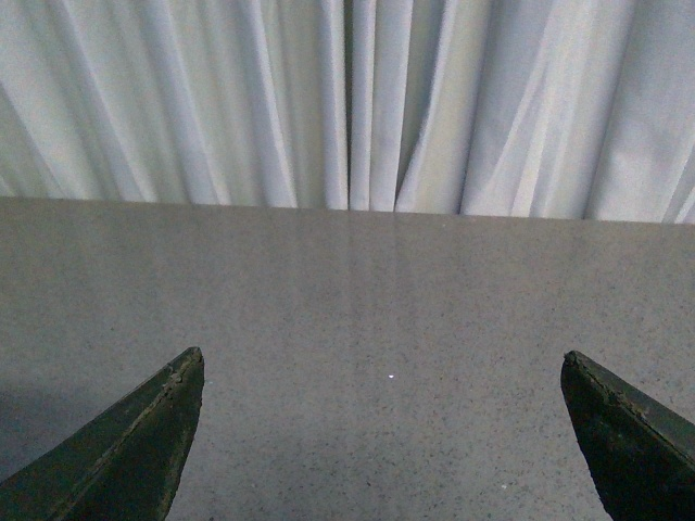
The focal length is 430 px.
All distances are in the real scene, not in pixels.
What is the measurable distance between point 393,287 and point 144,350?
10.76 inches

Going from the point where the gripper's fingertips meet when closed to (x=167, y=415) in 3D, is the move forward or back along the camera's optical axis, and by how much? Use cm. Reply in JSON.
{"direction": "back", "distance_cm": 1.9}

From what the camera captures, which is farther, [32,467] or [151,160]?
[151,160]

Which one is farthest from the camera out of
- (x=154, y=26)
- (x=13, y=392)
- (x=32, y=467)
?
(x=154, y=26)

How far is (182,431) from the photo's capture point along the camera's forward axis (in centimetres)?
8.8

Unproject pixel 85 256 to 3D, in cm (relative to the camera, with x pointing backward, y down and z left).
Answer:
(-59.2, -1.2, 36.2)

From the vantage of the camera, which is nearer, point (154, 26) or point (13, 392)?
point (13, 392)

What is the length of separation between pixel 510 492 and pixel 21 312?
532 millimetres

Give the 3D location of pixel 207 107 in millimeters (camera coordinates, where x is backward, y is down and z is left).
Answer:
(-645, -236, 210)

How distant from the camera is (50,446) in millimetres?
341

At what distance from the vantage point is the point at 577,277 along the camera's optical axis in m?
0.507

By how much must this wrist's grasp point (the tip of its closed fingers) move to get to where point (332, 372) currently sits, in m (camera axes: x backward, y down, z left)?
(-0.296, 0.076, 0.022)

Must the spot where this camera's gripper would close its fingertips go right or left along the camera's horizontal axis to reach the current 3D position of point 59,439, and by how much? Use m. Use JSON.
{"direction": "left", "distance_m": 0.241}

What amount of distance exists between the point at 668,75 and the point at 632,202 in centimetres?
16.5

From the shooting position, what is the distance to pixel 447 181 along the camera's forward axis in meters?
0.644

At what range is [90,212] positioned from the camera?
0.709 meters

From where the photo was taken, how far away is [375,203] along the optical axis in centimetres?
66.7

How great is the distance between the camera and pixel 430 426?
34.4 cm

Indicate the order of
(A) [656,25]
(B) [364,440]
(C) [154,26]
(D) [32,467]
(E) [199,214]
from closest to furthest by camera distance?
1. (D) [32,467]
2. (B) [364,440]
3. (A) [656,25]
4. (C) [154,26]
5. (E) [199,214]

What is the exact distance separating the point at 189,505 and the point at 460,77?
0.540 m

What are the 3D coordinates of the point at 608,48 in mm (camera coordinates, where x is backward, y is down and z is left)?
(-511, -260, -311)

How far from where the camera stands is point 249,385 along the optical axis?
0.385 metres

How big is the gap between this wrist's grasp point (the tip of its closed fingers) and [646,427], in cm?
5.1

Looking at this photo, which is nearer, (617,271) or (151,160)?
(617,271)

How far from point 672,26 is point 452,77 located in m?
0.235

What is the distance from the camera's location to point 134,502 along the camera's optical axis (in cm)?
7.3
